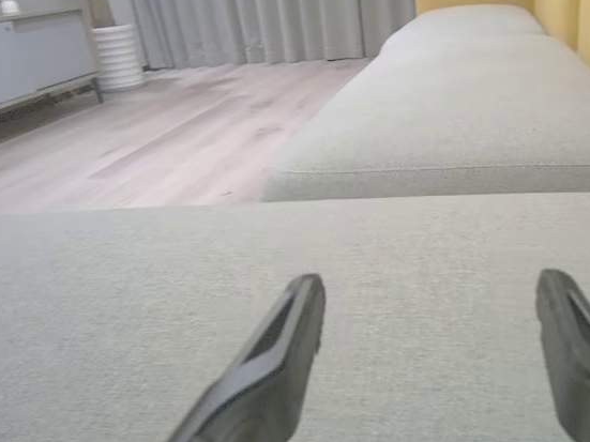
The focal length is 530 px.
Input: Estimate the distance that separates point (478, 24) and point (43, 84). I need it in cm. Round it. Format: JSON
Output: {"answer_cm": 219}
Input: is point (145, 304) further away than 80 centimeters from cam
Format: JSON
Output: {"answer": false}
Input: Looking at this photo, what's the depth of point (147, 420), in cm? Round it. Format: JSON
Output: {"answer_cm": 26}
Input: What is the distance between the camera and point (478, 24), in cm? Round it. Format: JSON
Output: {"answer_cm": 190}
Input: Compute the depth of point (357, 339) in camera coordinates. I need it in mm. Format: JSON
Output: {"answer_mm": 281}
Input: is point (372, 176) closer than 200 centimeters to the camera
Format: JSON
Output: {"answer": true}
